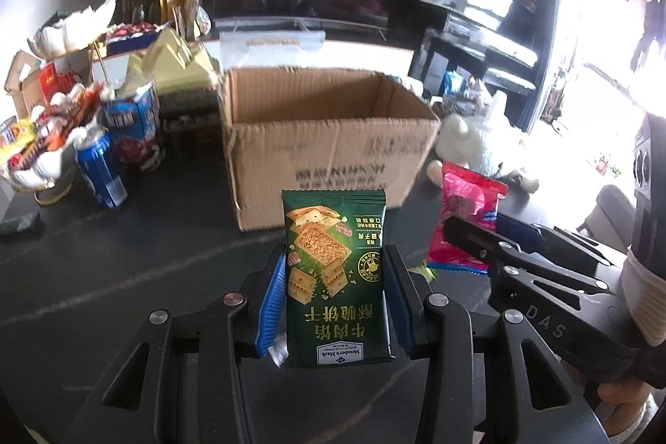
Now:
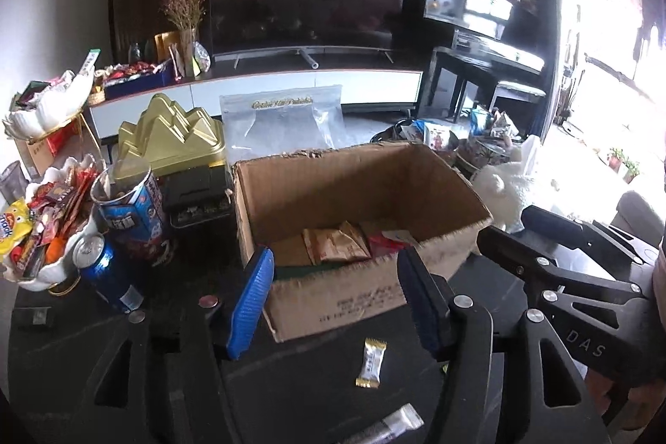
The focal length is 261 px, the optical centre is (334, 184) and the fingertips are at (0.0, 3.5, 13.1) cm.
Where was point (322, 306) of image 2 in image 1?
[282, 174]
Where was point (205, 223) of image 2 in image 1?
[194, 130]
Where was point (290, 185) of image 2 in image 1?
[270, 93]
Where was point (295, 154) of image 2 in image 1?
[276, 67]
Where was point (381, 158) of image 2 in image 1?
[350, 82]
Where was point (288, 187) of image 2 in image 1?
[269, 95]
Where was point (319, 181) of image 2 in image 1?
[295, 93]
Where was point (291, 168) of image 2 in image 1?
[273, 78]
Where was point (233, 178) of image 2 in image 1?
[224, 83]
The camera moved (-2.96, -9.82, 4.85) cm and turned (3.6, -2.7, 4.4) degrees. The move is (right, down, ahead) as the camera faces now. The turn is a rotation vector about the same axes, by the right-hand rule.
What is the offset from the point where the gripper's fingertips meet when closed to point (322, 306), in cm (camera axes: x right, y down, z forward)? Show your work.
Match in image 1: (282, 174)
Lens distortion: too large to triangulate
Estimated depth ≈ 21.3 cm
Right of the camera ≈ -1.1 cm
Down from the camera ≈ 10.8 cm
Offset = (right, down, depth) − fingertips = (-1.1, 10.8, 21.3) − (0.0, 3.5, 13.1) = (-1.1, 7.3, 8.2) cm
Between the fingers? no
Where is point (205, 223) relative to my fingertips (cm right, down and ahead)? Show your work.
Match in image 1: (194, 130)
Lens distortion: too large to triangulate
Estimated depth ≈ 31.8 cm
Right of the camera ≈ -17.4 cm
Down from the camera ≈ 5.3 cm
Offset = (right, down, depth) − fingertips = (-17.4, 5.3, 31.8) − (0.0, 3.5, 13.1) = (-17.4, 1.8, 18.7) cm
Between the fingers? no
